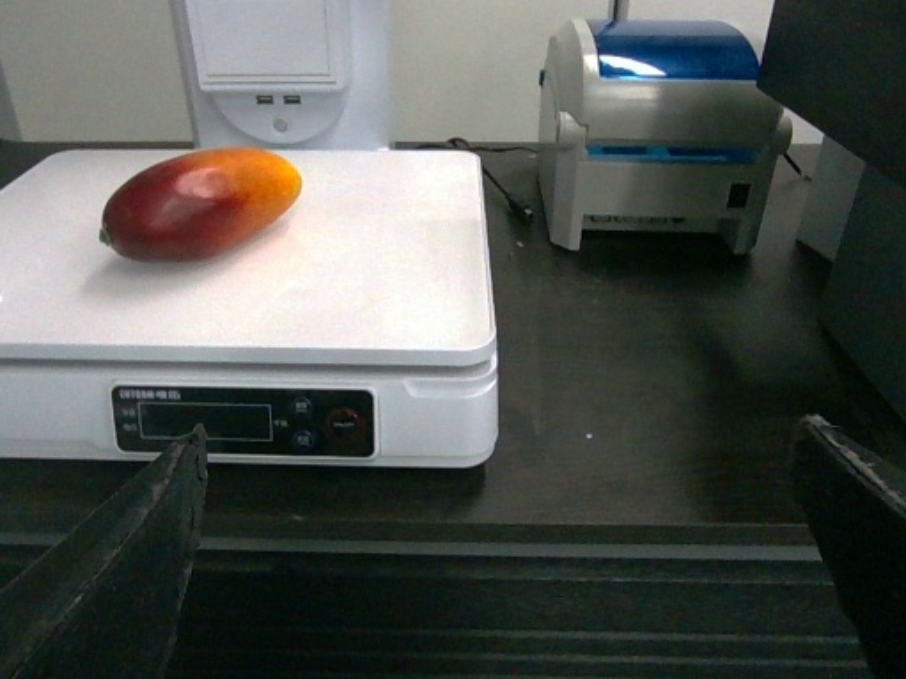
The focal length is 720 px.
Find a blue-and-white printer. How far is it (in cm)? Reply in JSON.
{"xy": [662, 135], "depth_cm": 54.8}
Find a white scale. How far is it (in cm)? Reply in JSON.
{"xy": [78, 364], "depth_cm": 35.4}
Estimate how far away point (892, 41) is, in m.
0.340
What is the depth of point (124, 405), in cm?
35.3
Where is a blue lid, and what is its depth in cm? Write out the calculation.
Position in the image: (720, 41)
Edges: (598, 49), (752, 51)
Size in the image = sqrt((752 - 598)**2 + (51 - 49)**2) = 154 px
Physical size ~ 11.7 cm
Distance from the camera = focal length * physical size / size in the image = 720 * 11.7 / 154 = 54.7 cm
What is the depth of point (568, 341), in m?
0.497
